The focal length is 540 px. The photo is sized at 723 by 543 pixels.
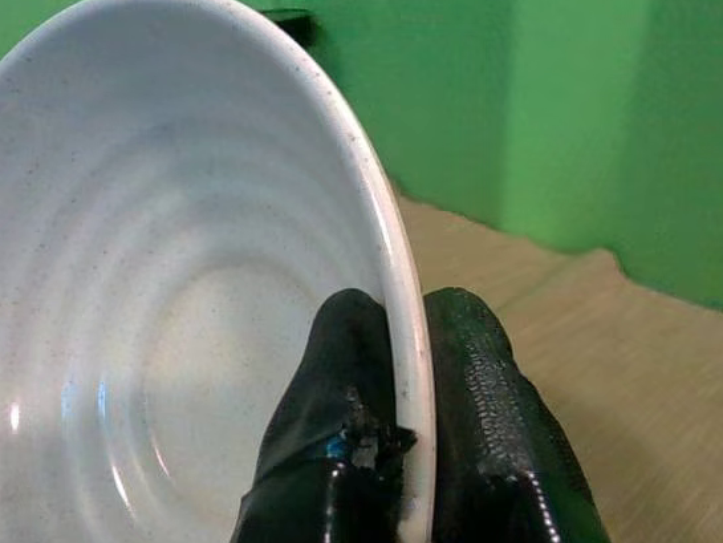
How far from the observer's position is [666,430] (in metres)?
0.27

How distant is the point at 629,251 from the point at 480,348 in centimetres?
33.4

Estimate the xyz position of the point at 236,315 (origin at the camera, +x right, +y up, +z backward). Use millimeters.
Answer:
(-31, -11, -134)

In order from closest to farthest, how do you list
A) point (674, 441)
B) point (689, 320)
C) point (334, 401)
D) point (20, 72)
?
point (334, 401), point (20, 72), point (674, 441), point (689, 320)

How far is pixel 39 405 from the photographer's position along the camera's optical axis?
14.8 cm

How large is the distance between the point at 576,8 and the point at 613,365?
21.6 cm

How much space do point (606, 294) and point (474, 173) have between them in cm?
14.4

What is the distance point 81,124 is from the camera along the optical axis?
13.2cm

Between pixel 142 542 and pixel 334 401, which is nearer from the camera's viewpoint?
pixel 334 401

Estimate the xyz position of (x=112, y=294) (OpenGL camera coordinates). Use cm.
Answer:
(-6.9, -0.6, -14.7)

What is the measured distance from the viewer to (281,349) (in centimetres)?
12.4

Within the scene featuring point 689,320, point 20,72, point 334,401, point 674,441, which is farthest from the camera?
point 689,320

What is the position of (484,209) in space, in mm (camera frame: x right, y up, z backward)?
(102, 52, -447)

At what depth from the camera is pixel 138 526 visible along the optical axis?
0.448ft

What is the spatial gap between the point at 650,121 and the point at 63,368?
33.0 centimetres

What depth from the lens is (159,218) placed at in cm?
14.1

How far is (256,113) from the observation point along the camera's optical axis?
10.9 centimetres

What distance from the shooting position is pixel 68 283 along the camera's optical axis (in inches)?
5.81

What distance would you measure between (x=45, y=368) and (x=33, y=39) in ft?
0.28

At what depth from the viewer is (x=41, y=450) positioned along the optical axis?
0.15m

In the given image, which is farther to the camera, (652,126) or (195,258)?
(652,126)

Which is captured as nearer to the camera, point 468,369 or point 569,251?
point 468,369

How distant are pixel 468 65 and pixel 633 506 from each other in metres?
0.31
